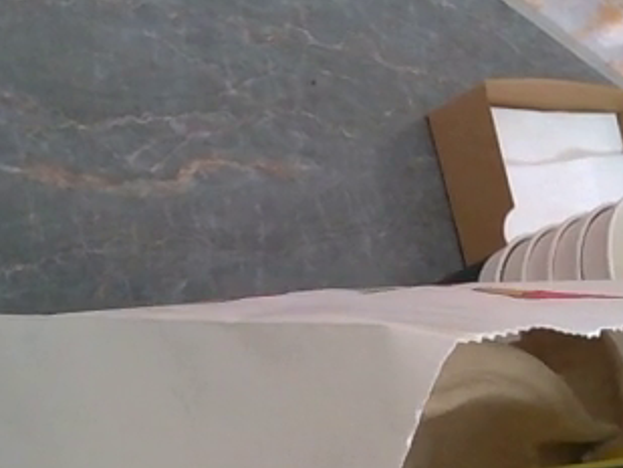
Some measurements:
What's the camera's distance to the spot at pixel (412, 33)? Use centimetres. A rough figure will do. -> 59 cm
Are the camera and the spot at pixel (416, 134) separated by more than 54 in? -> No
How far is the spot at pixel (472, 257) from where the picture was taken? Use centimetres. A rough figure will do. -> 54 cm
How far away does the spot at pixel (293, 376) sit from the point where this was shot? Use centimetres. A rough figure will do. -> 10 cm
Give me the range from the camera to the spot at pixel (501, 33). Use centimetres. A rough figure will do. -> 66 cm
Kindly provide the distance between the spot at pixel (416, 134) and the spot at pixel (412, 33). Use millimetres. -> 82 mm
